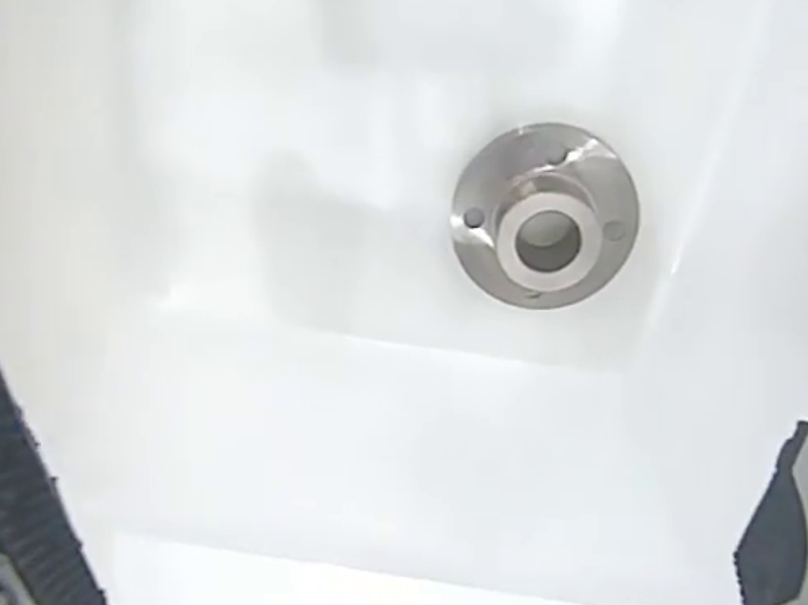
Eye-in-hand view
The width of the round metal flange at (548, 205) is 5cm.
From the lens, the round metal flange at (548, 205) is about 22cm away.
